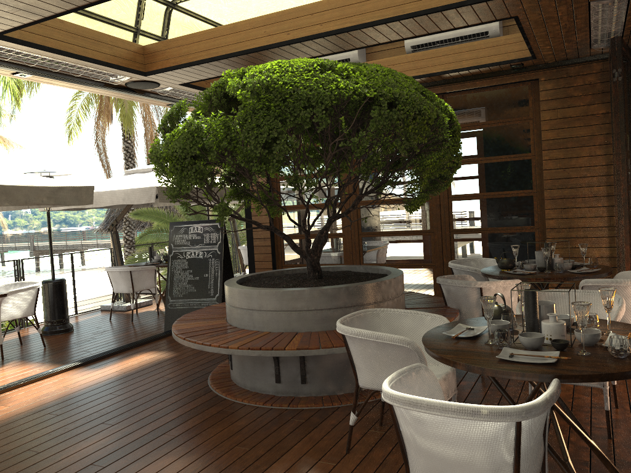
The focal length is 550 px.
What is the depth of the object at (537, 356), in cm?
238.7
